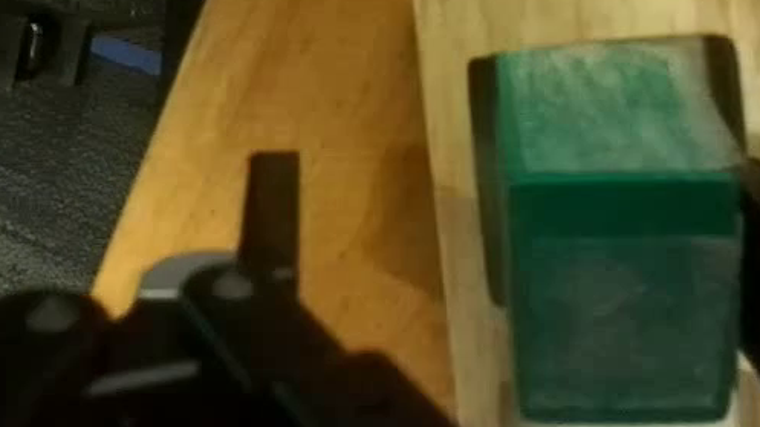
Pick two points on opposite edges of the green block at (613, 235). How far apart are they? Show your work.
Real size ~ 5.4 cm
Opposite edges: (601, 44), (626, 421)
Size in pixels = sqrt((626 - 601)**2 + (421 - 44)**2) = 378 px
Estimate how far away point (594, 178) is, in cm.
13.9
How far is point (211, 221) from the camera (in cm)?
19.7
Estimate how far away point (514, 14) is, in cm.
17.9
